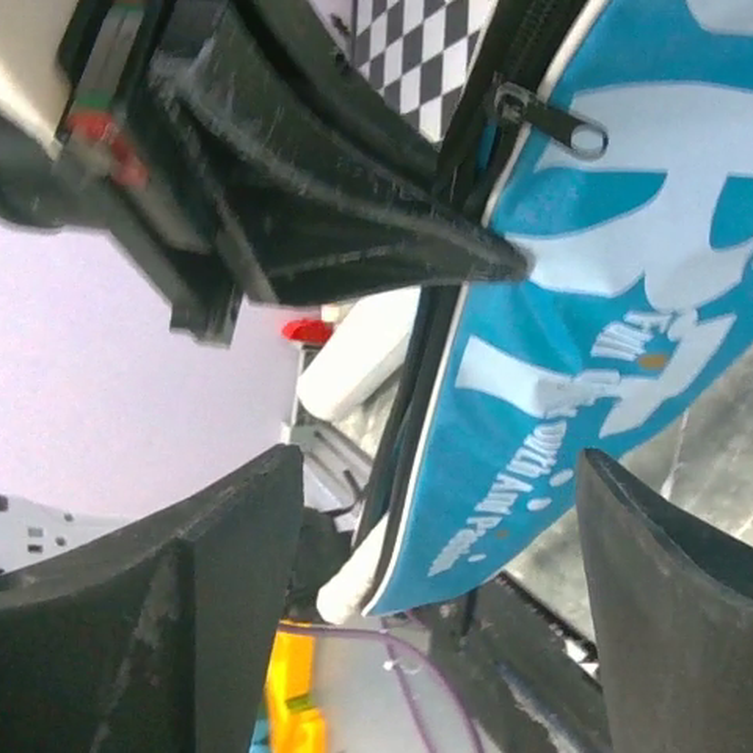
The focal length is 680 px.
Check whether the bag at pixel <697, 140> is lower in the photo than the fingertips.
No
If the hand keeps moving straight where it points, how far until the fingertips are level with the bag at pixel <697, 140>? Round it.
8 centimetres
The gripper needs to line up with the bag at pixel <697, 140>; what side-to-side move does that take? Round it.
Right by 7 centimetres
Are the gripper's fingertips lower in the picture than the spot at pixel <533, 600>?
No
